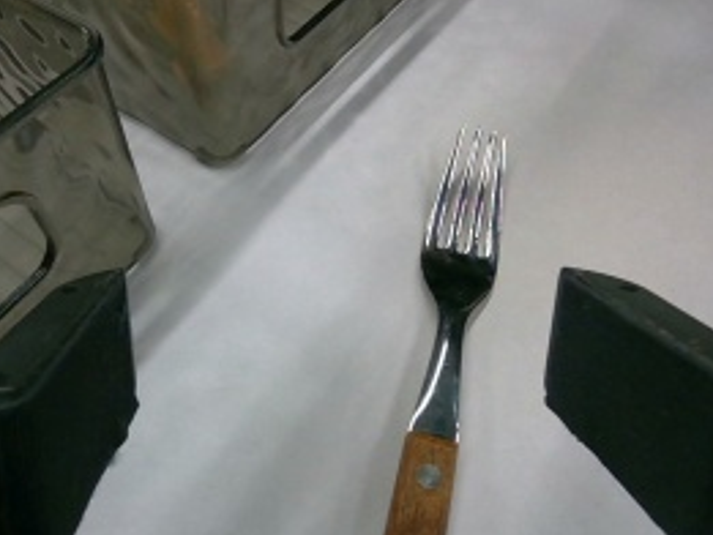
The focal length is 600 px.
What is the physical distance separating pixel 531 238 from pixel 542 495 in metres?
0.08

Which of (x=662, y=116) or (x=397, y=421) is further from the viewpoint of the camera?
(x=662, y=116)

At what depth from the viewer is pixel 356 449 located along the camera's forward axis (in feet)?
0.53

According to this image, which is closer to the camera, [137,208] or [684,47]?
[137,208]

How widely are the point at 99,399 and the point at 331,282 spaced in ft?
0.36

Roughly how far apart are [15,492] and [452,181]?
176mm

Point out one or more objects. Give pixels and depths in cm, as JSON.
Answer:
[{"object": "fork", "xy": [454, 293], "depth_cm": 18.7}]

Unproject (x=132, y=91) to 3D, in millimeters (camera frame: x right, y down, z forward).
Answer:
(-78, -61, 199)

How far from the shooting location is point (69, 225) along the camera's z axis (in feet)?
0.47

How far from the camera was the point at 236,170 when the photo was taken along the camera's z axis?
208 mm

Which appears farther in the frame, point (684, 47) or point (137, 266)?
point (684, 47)

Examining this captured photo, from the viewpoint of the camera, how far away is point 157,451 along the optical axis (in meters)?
0.15

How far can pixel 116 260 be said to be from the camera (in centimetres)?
17.4

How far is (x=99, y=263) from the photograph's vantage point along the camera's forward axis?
0.545 feet

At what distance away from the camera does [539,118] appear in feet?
0.77

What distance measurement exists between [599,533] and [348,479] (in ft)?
0.21

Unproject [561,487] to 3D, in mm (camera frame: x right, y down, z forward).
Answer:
(53, 58, 161)

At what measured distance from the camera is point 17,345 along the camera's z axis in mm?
71
